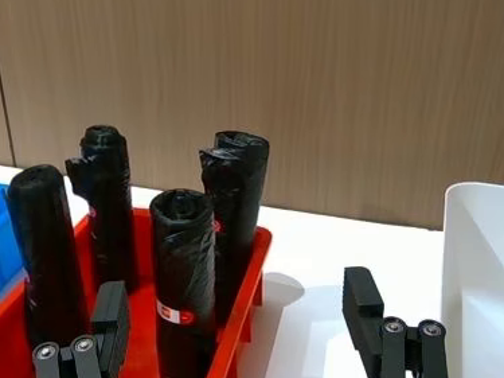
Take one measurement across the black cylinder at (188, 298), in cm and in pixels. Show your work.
Physical size ≈ 3.7 cm
Endpoints: (156, 300), (213, 298)
Apparent size = √((213 - 156)² + (300 - 298)²) = 57 px
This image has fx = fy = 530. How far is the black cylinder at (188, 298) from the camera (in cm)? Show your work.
Depth = focal length × physical size / apparent size = 530 × 3.7 / 57 = 34.4 cm
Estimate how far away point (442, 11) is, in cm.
52.1
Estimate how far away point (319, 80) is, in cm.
58.5
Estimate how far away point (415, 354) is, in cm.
13.3
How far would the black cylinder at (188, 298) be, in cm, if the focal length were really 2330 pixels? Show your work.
Depth = focal length × physical size / apparent size = 2330 × 3.7 / 57 = 151.2 cm
